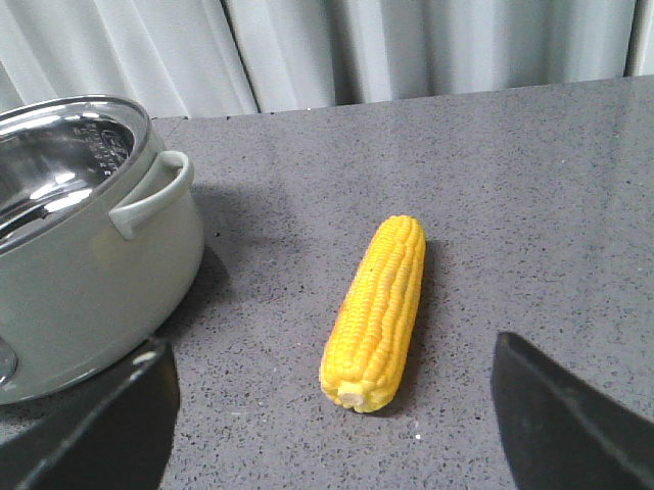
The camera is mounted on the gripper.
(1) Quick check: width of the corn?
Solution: 49 mm
